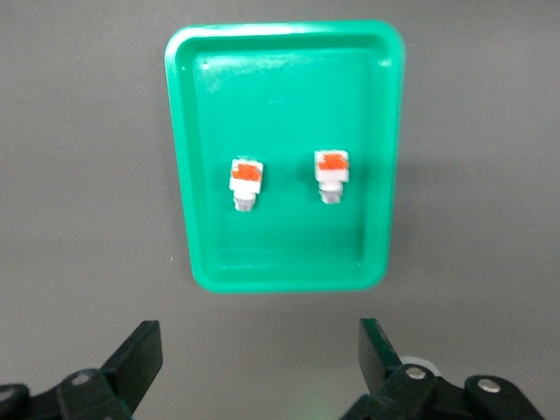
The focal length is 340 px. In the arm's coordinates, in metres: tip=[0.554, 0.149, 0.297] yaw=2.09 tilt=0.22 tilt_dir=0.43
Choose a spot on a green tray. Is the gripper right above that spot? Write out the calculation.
Green tray: at (271, 94)
Where the gripper would land: (279, 192)
Offset right in the image ≈ -0.007 m
Offset up in the image ≈ 0.124 m
Image right, in the arm's axes = (cos(yaw), sin(yaw)) = (cos(2.09), sin(2.09)) = (-0.496, 0.868)
Image up, in the arm's axes = (-sin(yaw), cos(yaw)) = (-0.868, -0.496)
Move = offset right × image right + offset up × image up = -0.007 × (-0.496, 0.868) + 0.124 × (-0.868, -0.496) = (-0.104, -0.068) m
New position = tip + move = (0.554, 0.149) + (-0.104, -0.068) = (0.450, 0.081) m
Distance to move = √((-0.104)² + (-0.068)²) = 0.124 m
Lined up (within 0.02 m)? 0.124 ≥ 0.02, so no
